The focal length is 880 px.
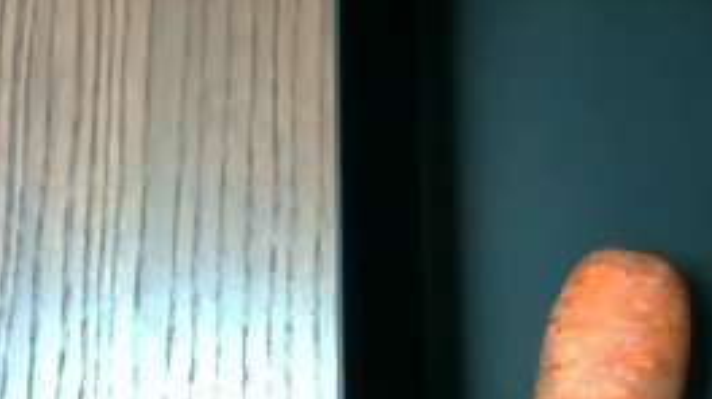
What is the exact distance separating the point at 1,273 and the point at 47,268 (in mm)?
11

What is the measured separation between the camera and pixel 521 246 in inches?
7.35

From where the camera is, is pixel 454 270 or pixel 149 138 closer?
pixel 454 270

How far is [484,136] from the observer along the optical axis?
0.637 feet

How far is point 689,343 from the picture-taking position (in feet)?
0.539

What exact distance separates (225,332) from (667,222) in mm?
99

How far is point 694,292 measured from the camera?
0.176 meters

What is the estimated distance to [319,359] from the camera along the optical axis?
19.1 cm

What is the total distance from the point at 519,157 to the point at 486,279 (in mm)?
28

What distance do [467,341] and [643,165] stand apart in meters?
0.054

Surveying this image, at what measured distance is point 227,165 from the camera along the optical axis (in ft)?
0.676

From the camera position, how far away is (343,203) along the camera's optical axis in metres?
0.156

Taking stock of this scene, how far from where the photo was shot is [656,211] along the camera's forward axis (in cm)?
18.2

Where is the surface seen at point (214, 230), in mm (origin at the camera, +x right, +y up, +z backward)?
(-30, -7, -203)

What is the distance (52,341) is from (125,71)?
2.50 inches

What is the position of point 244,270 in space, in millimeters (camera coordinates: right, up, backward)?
(-24, -16, -200)

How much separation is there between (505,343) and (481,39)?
0.068 meters

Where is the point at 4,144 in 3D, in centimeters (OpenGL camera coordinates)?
(-7.9, 1.2, -21.9)

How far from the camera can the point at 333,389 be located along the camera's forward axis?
18.9 cm

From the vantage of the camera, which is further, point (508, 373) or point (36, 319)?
point (36, 319)
